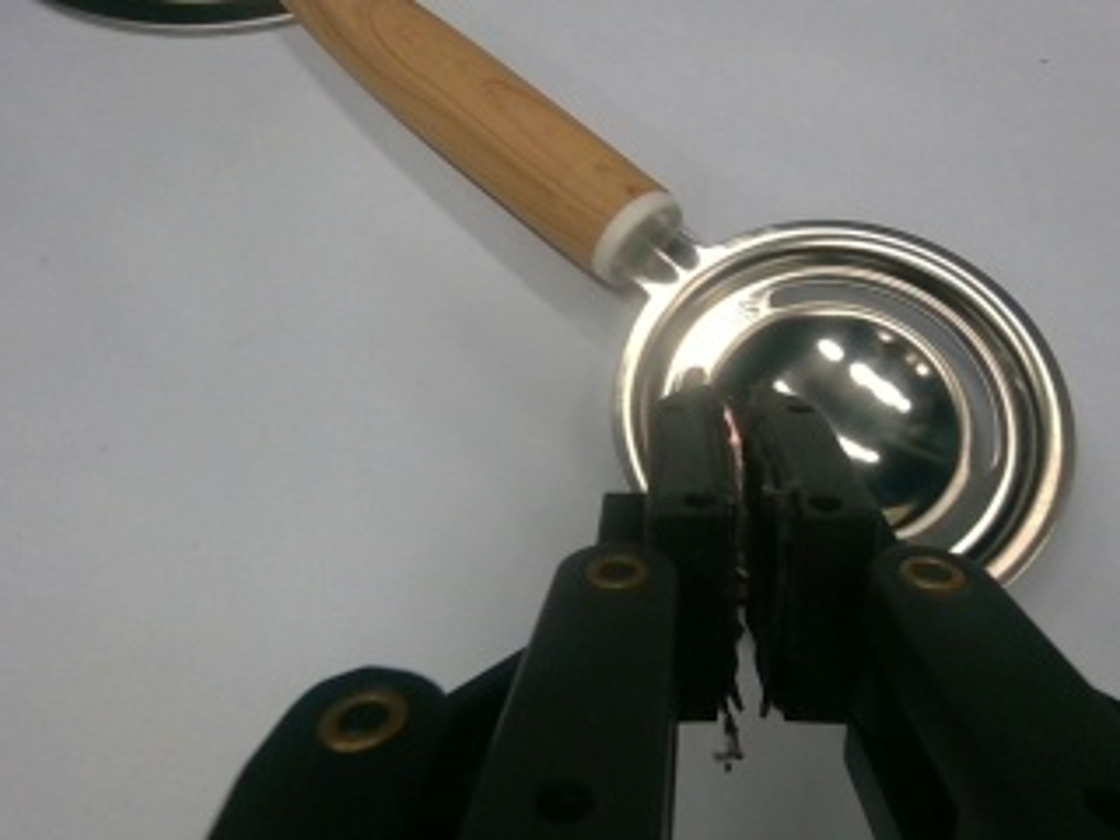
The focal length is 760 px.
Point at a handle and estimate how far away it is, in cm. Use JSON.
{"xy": [544, 166], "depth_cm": 13.7}
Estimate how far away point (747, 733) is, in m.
0.116
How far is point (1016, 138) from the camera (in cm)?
16.6
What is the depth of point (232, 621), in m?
0.123
